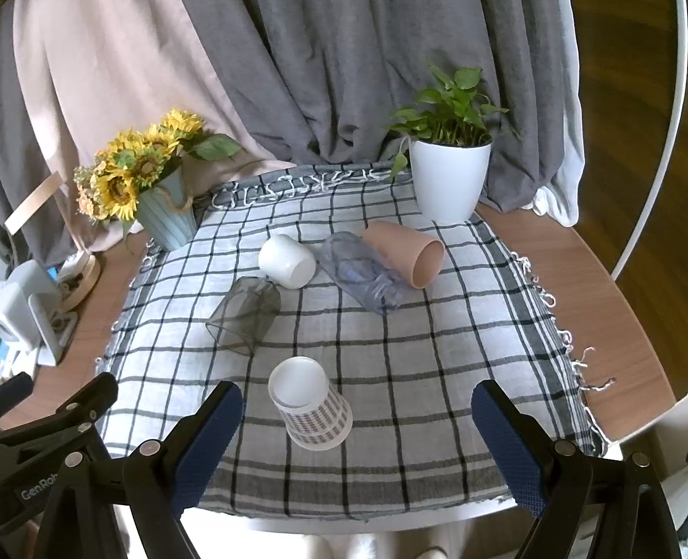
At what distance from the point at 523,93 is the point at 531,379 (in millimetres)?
430

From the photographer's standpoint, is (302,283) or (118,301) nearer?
(302,283)

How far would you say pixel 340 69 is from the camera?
0.452 metres

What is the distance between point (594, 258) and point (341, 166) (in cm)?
54.7

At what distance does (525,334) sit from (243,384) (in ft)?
1.192

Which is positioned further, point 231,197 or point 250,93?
point 231,197

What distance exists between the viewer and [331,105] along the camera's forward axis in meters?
0.546

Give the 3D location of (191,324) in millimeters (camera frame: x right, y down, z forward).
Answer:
(-237, 66, 430)

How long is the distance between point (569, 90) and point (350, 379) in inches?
23.58

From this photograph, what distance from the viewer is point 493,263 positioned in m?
0.435

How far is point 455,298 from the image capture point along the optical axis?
40.0 centimetres

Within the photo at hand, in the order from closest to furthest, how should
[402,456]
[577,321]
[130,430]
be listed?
[402,456] → [130,430] → [577,321]

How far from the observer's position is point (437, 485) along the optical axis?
23.8cm

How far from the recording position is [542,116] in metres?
0.390

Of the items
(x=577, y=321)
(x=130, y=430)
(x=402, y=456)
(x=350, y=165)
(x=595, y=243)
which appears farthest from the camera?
(x=350, y=165)

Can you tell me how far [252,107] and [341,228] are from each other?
13.76 inches

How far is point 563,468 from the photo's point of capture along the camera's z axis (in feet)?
0.173

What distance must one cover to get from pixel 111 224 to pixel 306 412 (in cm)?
83.1

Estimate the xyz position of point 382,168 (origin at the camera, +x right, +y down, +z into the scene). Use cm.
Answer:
(8.2, -24.1, 63.5)

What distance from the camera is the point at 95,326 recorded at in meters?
0.467

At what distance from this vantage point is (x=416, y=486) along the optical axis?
24.2 cm

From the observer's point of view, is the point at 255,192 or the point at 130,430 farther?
the point at 255,192

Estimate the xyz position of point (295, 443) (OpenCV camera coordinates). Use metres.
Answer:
(-0.053, 0.172, 0.290)
